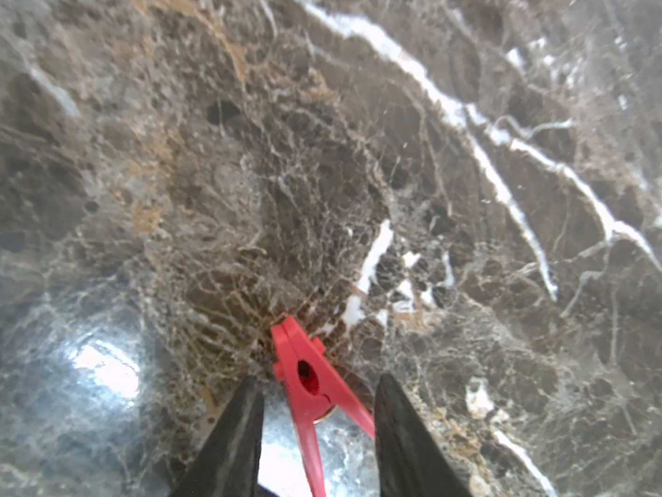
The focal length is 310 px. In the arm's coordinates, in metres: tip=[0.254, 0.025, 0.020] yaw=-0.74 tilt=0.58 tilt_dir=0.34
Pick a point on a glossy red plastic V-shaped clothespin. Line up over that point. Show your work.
Glossy red plastic V-shaped clothespin: at (309, 382)
Where the gripper would land: (313, 385)
Error right in the picture ≈ 0.000 m
Error up in the picture ≈ 0.000 m
Picture right, in the arm's axes = (cos(yaw), sin(yaw)) = (cos(-0.74), sin(-0.74)) = (0.738, -0.674)
Picture up, in the arm's axes = (-sin(yaw), cos(yaw)) = (0.674, 0.738)
Move = error right × picture right + error up × picture up = 0.000 × (0.738, -0.674) + 0.000 × (0.674, 0.738) = (0.000, 0.000) m
Goal = tip + move = (0.254, 0.025) + (0.000, 0.000) = (0.254, 0.025) m
Length of the move = √(0.000² + 0.000²) = 0.000 m
Lined up to begin with (within 0.02 m)? 0.000 < 0.02, so yes
